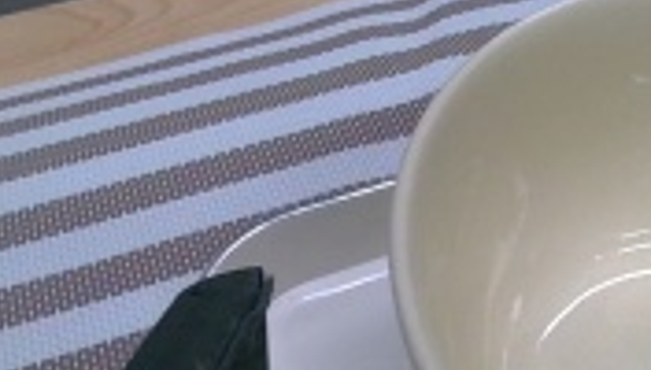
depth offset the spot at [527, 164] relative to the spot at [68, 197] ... -7 cm
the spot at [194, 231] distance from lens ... 20 cm
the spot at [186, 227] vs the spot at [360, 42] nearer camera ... the spot at [186, 227]
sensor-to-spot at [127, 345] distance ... 18 cm
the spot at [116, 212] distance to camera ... 21 cm
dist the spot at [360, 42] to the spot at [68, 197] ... 10 cm
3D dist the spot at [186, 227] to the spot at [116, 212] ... 2 cm
